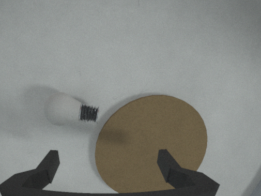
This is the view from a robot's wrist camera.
Could you figure out which of the bulb located at [67, 110] and the coaster located at [142, 141] is farther away?
(A) the bulb
(B) the coaster
=> B
Which one is less deep in the scene, the spot at pixel [213, 176] or the spot at pixel [31, 29]?
(A) the spot at pixel [31, 29]
(B) the spot at pixel [213, 176]
=> A
How far from the camera would you say the spot at pixel [133, 84] is?
(A) 11.4 centimetres
(B) 20.5 centimetres
(C) 36.9 centimetres
=> A
Could you estimate how far the spot at pixel [28, 45] is from the camera?
(A) 9.7 centimetres
(B) 17.4 centimetres
(C) 5.4 centimetres
(D) 31.0 centimetres
=> A
